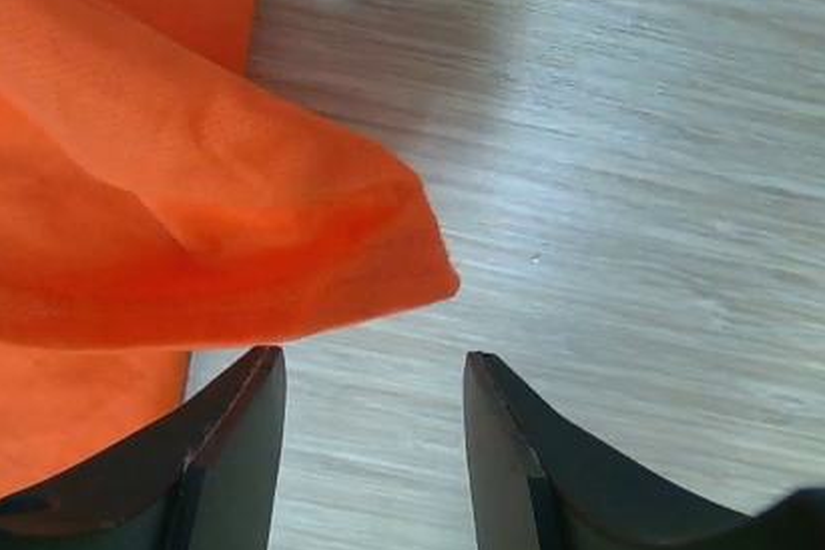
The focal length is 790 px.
Give the straight-line distance between the orange cloth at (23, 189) and the tool tip. (Unit: centimetres) Roughly is fine.
=> 11
